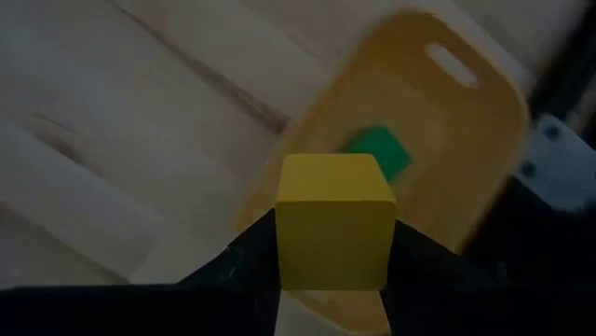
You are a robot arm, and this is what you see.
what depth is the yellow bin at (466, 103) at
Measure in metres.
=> I'd say 0.180 m.
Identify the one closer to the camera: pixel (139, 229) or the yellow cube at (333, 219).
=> The yellow cube at (333, 219) is nearer.
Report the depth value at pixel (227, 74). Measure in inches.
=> I'd estimate 7.6 in.
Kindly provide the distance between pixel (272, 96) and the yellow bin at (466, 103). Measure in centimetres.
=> Roughly 11.9 cm in a straight line.
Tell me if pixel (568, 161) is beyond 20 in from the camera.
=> No
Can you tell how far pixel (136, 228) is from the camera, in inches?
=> That's 7.5 in.
